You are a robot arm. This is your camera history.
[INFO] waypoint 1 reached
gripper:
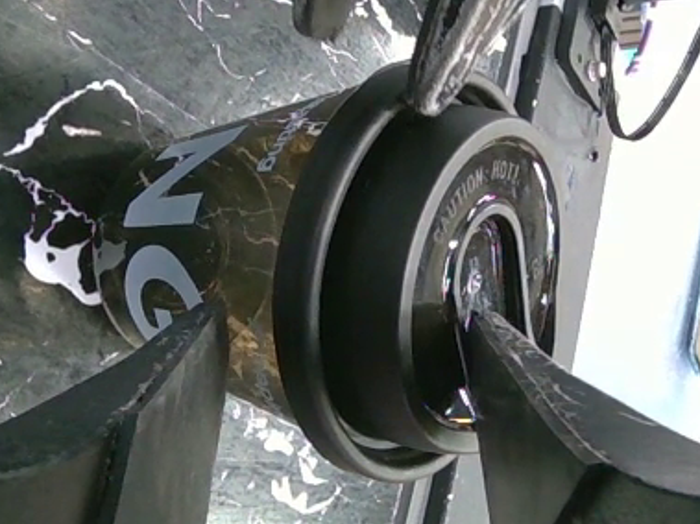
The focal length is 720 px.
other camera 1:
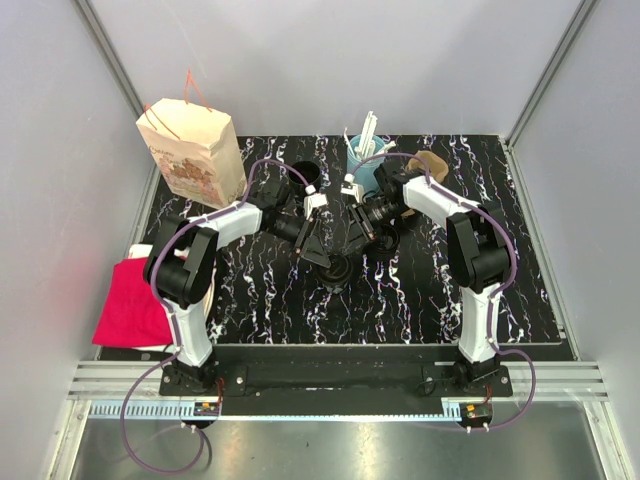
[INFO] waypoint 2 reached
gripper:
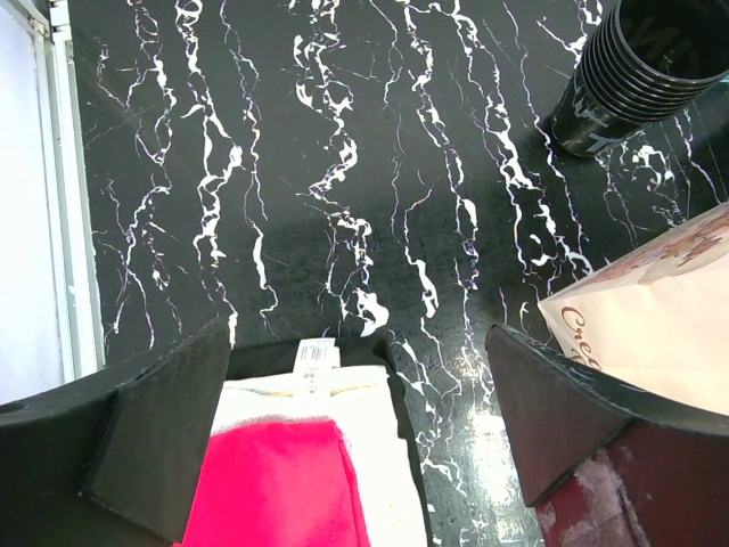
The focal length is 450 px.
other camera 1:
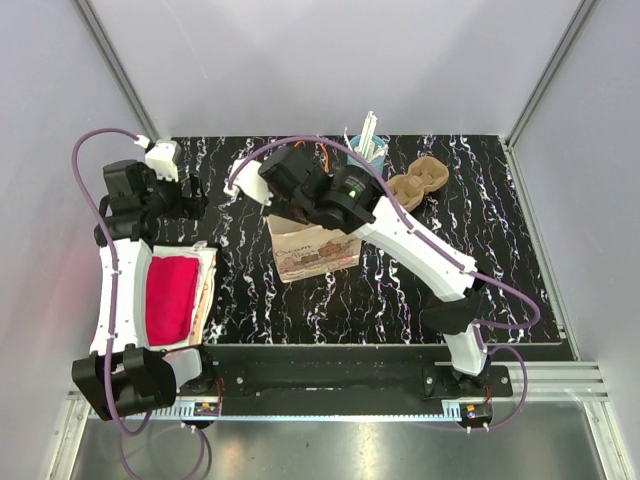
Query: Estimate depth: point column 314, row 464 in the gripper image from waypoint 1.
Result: 10.9 in
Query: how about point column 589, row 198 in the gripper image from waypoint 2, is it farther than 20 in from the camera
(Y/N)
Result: N
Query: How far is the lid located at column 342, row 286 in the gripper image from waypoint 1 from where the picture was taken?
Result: 5.1 in
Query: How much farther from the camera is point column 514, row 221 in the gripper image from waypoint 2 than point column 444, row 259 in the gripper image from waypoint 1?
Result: 10.8 in
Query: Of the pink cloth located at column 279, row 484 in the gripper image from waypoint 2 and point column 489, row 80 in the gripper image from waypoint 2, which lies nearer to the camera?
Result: the pink cloth located at column 279, row 484 in the gripper image from waypoint 2
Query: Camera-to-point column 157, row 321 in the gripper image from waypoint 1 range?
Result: 6.9 in
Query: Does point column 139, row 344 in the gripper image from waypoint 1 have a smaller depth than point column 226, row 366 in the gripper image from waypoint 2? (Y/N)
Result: N
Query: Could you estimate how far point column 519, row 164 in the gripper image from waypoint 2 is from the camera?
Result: 16.5 in
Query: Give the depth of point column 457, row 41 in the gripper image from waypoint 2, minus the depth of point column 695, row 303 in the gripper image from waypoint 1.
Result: -11.0 in
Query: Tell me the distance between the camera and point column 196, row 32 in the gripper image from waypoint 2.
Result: 17.3 in
